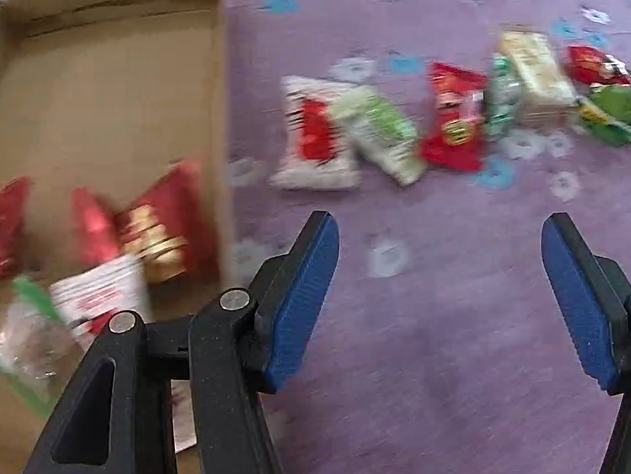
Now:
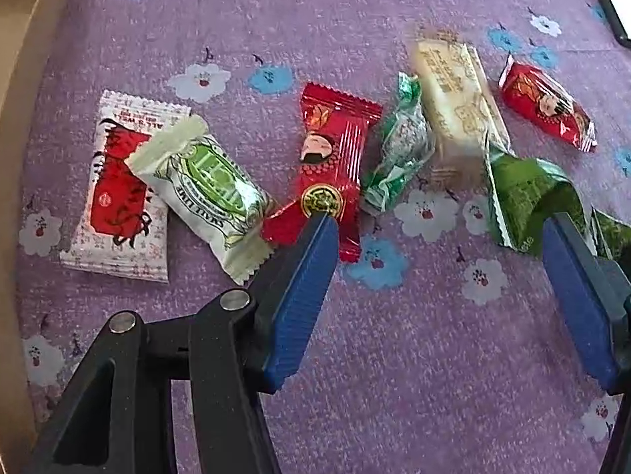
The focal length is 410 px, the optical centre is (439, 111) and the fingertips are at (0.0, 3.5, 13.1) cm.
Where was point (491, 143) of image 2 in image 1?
[564, 96]
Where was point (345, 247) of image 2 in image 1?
[472, 164]
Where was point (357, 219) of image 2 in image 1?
[479, 146]
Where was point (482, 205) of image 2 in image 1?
[561, 137]
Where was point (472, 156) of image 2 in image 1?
[551, 105]
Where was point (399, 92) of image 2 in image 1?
[495, 66]
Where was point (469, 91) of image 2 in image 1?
[544, 64]
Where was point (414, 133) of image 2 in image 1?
[509, 91]
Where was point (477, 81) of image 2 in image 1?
[549, 57]
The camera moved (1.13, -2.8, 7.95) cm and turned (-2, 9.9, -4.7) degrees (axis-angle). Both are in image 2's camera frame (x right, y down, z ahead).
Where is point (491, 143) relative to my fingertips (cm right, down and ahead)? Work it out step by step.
Match in image 1: (564, 96)
Lens distortion: small
Without the rotation = (564, 96) rotated by (2, -9.9, 4.7) degrees = (491, 90)
Disparity in y = 90 - 143 = -53 px
Pixels from centre = 90 - 111 = -21 px
Depth = (focal length · move down - pixels from centre · move ahead) / disparity = (410 · (-2.8) - (-21) · 7.95) / (-53) = (-1148 - (-166.95)) / (-53) = -981.05 / (-53) = 18.5 cm
Right of the camera = (x - centre x) · depth / focal length = (491 - 439) · 18.5 / 410 = 2.3 cm
Down from the camera = (y - centre y) · depth / focal length = (143 - 111) · 18.5 / 410 = 1.4 cm
Offset = (right, down, depth) - fingertips = (2.3, 1.4, 18.5) - (0.0, 3.5, 13.1) = (2.3, -2.1, 5.4) cm
Is that point where the fingertips would close? no
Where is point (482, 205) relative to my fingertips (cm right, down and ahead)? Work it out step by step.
Match in image 1: (561, 137)
Lens distortion: small
Without the rotation = (561, 137) rotated by (2, -9.9, 4.7) degrees = (485, 129)
Disparity in y = 129 - 205 = -76 px
Pixels from centre = 129 - 111 = 18 px
Depth = (focal length · move down - pixels from centre · move ahead) / disparity = (410 · (-2.8) - 18 · 7.95) / (-76) = (-1148 - 143.1) / (-76) = -1291.1 / (-76) = 17.0 cm
Right of the camera = (x - centre x) · depth / focal length = (482 - 439) · 17.0 / 410 = 1.8 cm
Down from the camera = (y - centre y) · depth / focal length = (205 - 111) · 17.0 / 410 = 3.9 cm
Offset = (right, down, depth) - fingertips = (1.8, 3.9, 17.0) - (0.0, 3.5, 13.1) = (1.8, 0.4, 3.9) cm
Is that point where the fingertips would close? no
